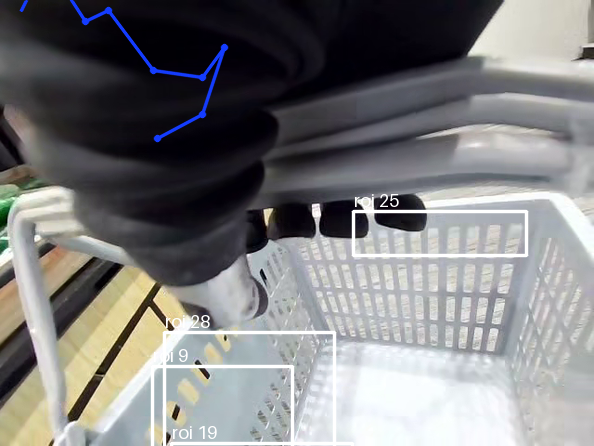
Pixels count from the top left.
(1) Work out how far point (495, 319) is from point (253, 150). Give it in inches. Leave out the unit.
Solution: 13.4
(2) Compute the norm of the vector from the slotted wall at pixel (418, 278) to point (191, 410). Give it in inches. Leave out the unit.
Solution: 9.5
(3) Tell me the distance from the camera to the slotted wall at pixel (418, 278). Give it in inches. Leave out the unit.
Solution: 11.7
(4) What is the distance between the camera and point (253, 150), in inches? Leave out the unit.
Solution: 2.2
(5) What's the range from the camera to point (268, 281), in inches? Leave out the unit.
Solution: 11.3
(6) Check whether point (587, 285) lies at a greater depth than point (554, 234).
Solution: No.
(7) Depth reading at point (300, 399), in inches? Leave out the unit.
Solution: 13.1
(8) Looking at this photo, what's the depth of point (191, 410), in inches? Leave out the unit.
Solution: 7.7
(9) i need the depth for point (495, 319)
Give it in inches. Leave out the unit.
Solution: 11.5
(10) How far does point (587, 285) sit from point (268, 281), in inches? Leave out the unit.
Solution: 9.4
